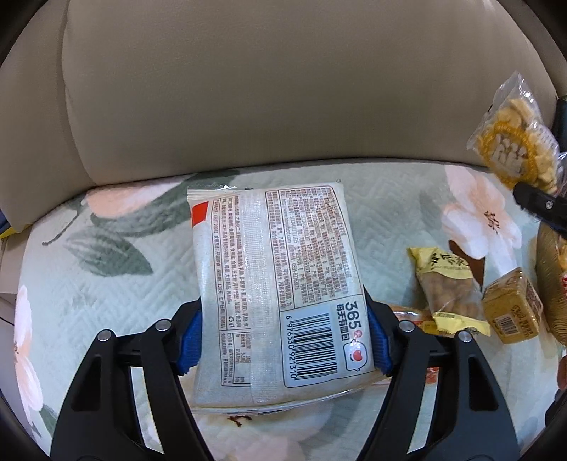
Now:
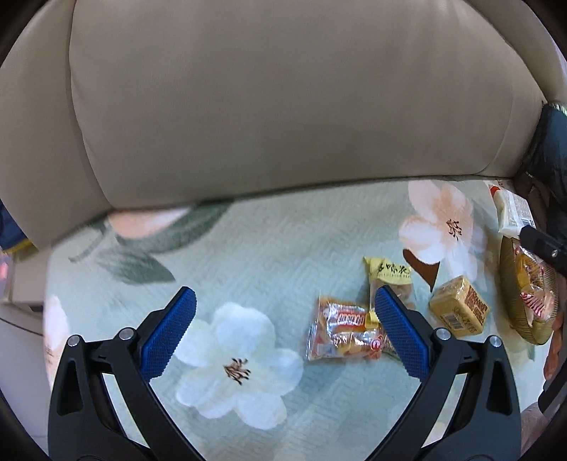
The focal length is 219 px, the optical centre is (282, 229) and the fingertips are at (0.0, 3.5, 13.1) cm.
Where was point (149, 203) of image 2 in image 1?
[135, 177]
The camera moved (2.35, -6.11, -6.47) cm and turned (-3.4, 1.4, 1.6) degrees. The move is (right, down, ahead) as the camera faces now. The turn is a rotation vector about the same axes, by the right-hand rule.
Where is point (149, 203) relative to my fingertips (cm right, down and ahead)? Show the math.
In image 1: (135, 177)
Lens distortion: too large to triangulate
Depth by eye: about 23.1 cm
Right of the camera: about -16.3 cm
Down from the camera: about -3.2 cm
Offset = (right, down, depth) - fingertips = (-16.3, -3.2, 23.1) - (0.0, 3.5, 13.1) = (-16.3, -6.7, 10.0) cm
Would the fingertips close on that exact spot? no
